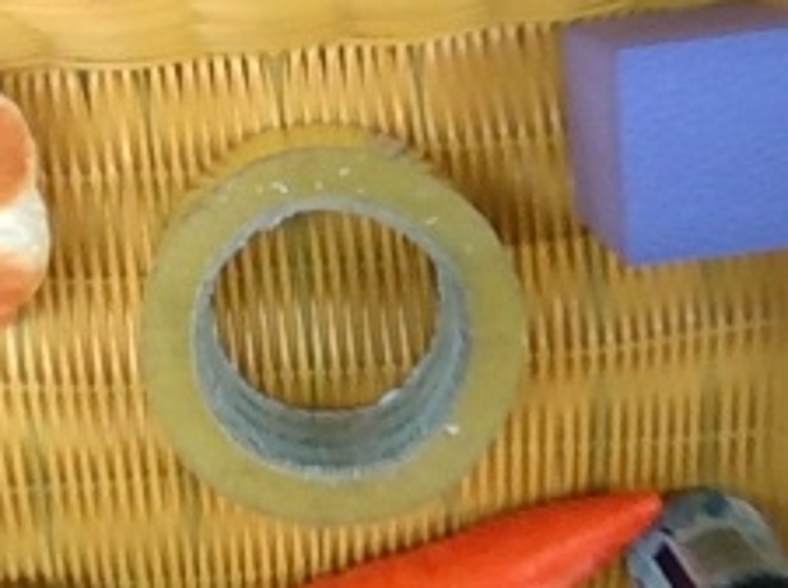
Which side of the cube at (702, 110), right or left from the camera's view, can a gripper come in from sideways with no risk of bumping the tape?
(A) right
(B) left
A
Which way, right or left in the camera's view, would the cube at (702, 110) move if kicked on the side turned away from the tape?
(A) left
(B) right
A
